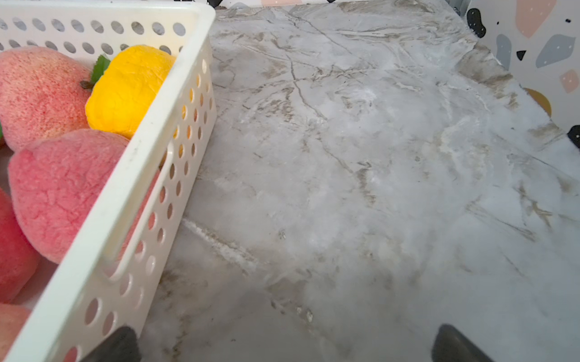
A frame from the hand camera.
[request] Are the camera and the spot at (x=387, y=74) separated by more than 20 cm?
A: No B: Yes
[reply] B
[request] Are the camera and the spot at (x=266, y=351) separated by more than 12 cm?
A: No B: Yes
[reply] B
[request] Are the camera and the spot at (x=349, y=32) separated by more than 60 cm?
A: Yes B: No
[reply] B
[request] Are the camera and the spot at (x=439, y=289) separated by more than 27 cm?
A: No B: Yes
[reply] A
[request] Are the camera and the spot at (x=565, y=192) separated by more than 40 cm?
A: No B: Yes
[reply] A
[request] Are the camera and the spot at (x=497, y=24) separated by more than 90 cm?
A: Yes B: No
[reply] B
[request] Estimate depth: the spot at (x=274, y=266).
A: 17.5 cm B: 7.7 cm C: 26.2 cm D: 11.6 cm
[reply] A
